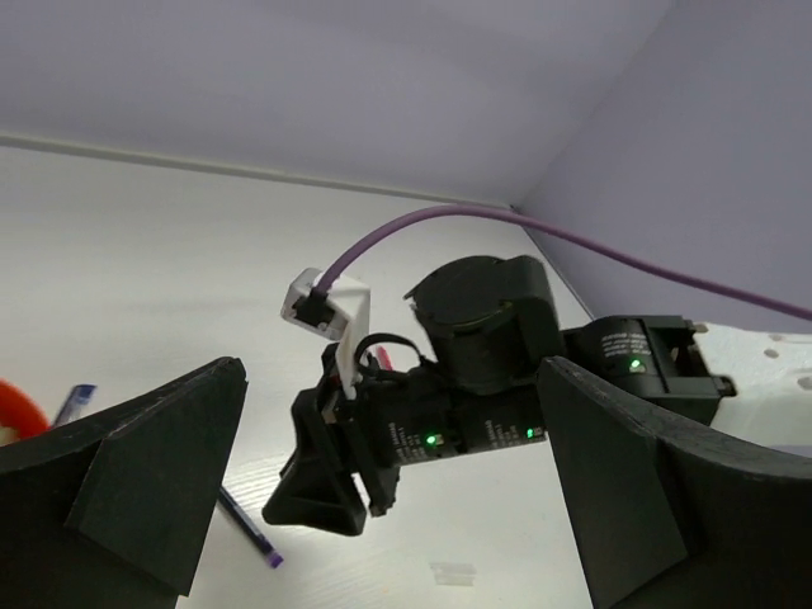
Project the fingertip-to-pen seen at (x=272, y=558) vector onto the approach axis: how long is it (mm)? Just the number. -> 12
Do we move right or left to line up with the pen seen at (x=272, y=558)? -> left
